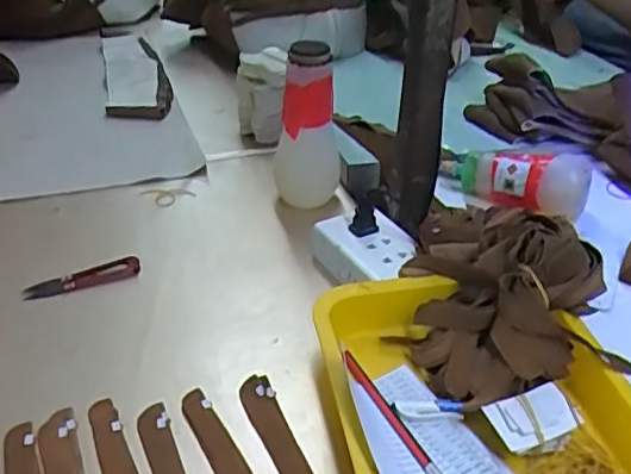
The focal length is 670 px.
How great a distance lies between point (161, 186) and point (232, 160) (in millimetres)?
106

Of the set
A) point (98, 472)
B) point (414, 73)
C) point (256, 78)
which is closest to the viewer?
point (98, 472)

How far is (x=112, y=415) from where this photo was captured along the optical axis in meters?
0.469

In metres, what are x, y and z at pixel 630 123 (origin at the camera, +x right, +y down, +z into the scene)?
(0.345, -0.125, 0.739)

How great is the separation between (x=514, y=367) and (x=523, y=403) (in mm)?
29

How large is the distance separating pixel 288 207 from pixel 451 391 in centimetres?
31.1

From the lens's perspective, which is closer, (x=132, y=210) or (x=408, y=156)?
(x=408, y=156)

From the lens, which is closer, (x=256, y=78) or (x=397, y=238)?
(x=397, y=238)

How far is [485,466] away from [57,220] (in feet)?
1.594

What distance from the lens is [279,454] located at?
1.497 ft

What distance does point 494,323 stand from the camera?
48.9cm

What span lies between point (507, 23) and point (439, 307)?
2.584 ft

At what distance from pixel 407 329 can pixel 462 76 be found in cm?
56.9

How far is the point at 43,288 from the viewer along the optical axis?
1.931 feet

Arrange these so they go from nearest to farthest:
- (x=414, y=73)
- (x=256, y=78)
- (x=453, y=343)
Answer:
(x=453, y=343)
(x=414, y=73)
(x=256, y=78)

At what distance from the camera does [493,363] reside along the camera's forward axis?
1.590 ft

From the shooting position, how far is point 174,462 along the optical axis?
453 millimetres

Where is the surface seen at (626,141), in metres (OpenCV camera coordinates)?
(0.348, -0.107, 0.752)

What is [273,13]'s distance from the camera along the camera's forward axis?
38.09 inches

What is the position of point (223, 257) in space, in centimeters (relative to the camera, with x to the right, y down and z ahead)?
(-8.9, 2.0, 65.2)

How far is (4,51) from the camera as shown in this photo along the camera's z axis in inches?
40.57

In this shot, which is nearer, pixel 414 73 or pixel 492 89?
pixel 414 73

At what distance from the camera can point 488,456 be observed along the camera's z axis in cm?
45.0
